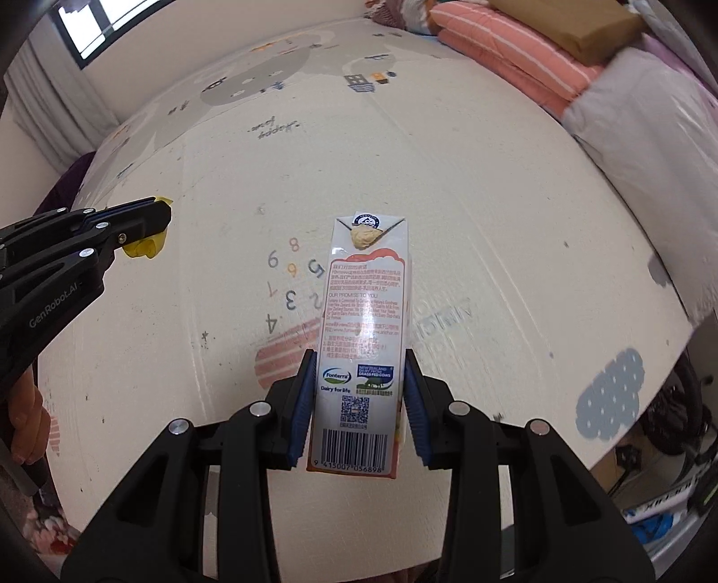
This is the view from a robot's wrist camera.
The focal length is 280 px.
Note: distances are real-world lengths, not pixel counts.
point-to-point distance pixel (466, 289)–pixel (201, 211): 42.4 centimeters
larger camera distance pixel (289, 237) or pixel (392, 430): Pixel (289, 237)
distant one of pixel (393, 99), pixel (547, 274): Pixel (393, 99)
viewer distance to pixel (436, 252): 32.6 centimeters
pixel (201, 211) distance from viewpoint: 40.4 centimeters
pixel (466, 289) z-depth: 30.3 centimeters
